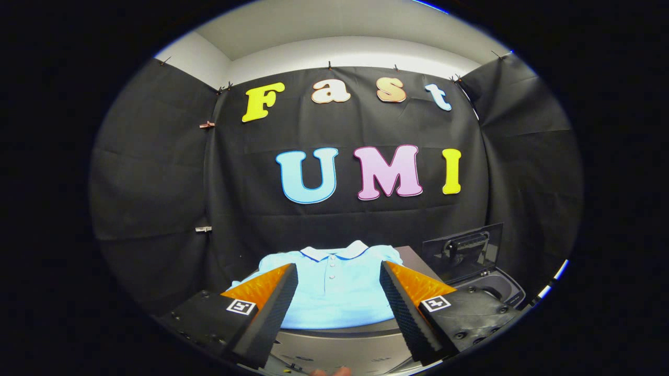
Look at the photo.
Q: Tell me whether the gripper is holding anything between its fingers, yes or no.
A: No, its fingers are apart.
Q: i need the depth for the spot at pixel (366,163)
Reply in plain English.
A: Roughly 884 mm.
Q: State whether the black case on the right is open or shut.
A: The black case is open, with its lid raised.
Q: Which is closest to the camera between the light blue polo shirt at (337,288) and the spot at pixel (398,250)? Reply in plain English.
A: Going with the light blue polo shirt at (337,288).
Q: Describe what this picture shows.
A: A fisheye view shows a gripper with black and orange fingers in front of a light blue collared shirt, with colorful letters spelling "Fast UMI" on a black cloth backdrop behind it.
